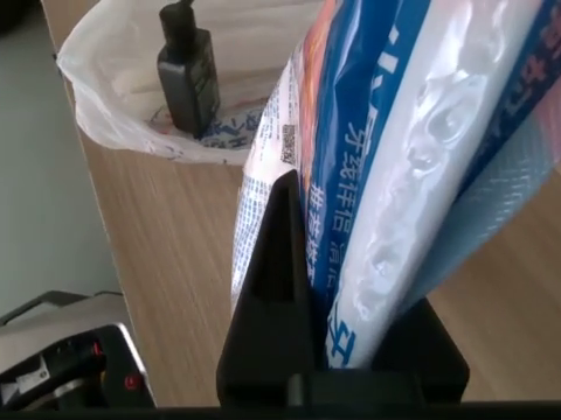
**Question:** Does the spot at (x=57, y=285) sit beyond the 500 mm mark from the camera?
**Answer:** Yes.

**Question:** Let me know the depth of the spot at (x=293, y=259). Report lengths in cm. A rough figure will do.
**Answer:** Looks like 8 cm.

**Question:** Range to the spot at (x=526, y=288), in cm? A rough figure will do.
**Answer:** It's roughly 37 cm from the lens.

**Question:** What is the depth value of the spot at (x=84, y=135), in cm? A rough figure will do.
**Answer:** About 44 cm from the camera.

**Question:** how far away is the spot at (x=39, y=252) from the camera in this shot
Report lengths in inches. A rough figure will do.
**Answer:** Around 45 in.

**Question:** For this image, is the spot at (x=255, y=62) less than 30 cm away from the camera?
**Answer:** No.

